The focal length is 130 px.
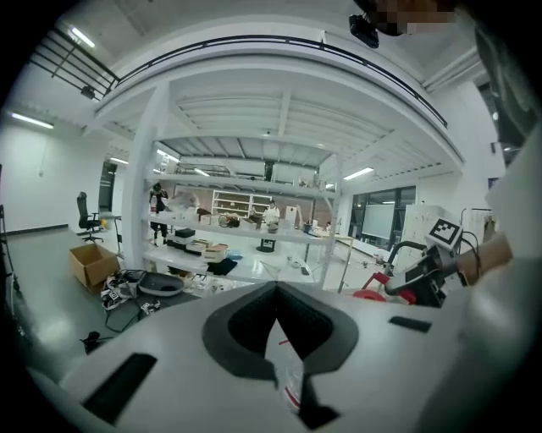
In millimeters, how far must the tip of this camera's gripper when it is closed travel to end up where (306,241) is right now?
1016

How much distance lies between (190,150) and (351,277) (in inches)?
145.32

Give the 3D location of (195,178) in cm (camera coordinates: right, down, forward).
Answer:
(-69.1, -34.7, 98.8)

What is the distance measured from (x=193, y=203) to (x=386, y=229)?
5.231 metres

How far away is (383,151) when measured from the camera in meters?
2.064

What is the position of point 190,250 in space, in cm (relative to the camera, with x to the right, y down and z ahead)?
(-97.5, 38.1, 132.1)

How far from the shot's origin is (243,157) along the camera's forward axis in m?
1.527

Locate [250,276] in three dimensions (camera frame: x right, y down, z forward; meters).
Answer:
(-0.218, 0.528, 1.095)

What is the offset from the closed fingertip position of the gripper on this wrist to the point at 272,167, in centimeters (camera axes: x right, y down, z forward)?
(-2.5, -48.4, 93.2)

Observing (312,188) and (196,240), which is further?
(196,240)

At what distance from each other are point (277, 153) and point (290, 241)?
95.8 cm

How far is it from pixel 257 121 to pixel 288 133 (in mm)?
670

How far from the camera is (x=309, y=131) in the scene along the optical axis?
2.160 m

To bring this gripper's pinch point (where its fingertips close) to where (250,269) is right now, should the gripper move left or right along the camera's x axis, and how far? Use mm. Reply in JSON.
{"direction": "left", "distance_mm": 250}

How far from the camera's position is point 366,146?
217.0 cm

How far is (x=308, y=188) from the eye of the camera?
103.3cm

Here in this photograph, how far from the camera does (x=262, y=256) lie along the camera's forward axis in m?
1.598

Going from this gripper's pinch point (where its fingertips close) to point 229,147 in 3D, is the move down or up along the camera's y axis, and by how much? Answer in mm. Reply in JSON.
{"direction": "up", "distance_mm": 841}

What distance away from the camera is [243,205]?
567.4cm

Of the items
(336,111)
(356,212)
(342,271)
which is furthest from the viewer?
(356,212)

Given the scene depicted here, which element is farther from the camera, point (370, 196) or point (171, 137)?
point (370, 196)

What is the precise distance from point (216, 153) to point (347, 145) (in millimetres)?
2608

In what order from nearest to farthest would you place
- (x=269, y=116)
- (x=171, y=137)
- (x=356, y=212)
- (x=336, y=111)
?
1. (x=171, y=137)
2. (x=336, y=111)
3. (x=269, y=116)
4. (x=356, y=212)

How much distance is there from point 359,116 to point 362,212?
4059 mm

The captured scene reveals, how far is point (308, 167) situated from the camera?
1589 mm

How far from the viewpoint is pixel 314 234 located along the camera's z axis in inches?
48.15

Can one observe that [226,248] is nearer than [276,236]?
No
